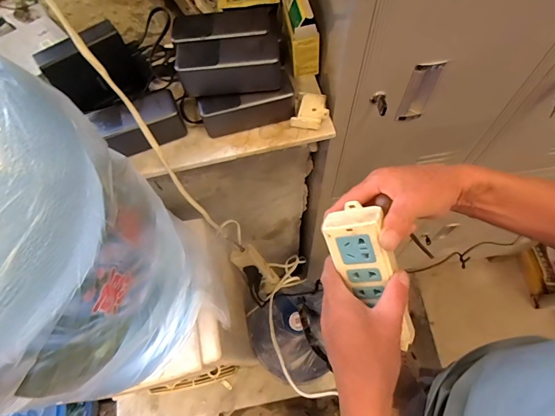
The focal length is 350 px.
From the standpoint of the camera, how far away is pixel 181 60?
0.442 metres

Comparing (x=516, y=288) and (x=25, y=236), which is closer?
(x=25, y=236)

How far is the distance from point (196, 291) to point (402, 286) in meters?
0.268

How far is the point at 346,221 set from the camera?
33.0 centimetres

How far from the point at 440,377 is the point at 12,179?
0.500 m

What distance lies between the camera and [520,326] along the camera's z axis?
132.0 cm

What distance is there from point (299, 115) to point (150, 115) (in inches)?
8.08

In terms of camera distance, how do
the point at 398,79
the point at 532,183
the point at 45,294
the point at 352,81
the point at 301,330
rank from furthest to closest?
the point at 301,330 → the point at 398,79 → the point at 352,81 → the point at 532,183 → the point at 45,294

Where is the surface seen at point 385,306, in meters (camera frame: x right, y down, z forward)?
(0.099, 0.091, 0.317)

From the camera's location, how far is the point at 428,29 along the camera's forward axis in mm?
491

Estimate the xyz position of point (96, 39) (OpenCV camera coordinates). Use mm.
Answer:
(-232, -217, 443)

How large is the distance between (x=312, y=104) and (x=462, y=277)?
116.8cm

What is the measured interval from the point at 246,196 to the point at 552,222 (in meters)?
0.527

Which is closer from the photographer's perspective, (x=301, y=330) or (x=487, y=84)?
(x=487, y=84)

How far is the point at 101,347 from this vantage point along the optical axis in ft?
1.035

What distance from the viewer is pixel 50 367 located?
0.269 meters

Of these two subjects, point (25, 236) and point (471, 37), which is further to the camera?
point (471, 37)

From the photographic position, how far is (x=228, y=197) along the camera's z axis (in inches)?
28.61

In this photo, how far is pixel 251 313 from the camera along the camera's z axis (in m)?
0.918

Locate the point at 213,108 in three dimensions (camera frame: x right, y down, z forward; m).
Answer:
(-0.088, -0.136, 0.472)

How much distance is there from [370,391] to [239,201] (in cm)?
53.2

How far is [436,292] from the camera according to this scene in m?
1.349

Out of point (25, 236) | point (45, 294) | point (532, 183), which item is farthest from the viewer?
point (532, 183)
